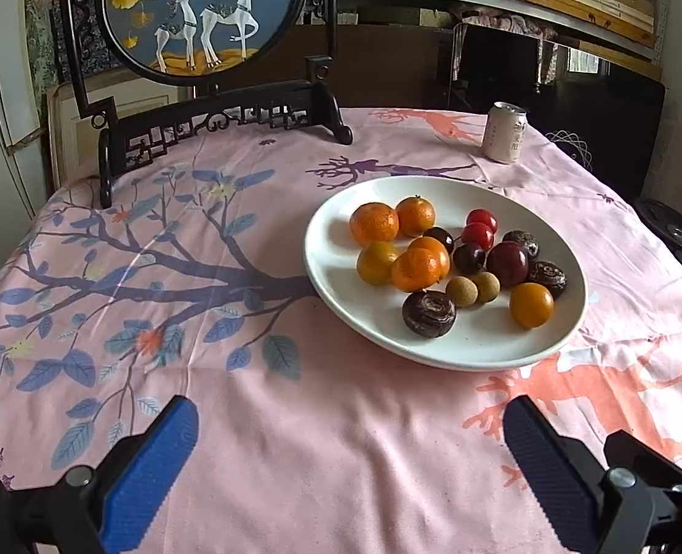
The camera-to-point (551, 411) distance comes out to 9.2 inches.
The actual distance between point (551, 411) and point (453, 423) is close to 3.1 inches.
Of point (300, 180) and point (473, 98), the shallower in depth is point (300, 180).
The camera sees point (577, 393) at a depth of 9.6 inches.
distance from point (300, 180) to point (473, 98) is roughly 37.9 inches
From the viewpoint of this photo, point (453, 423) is 9.1 inches away.
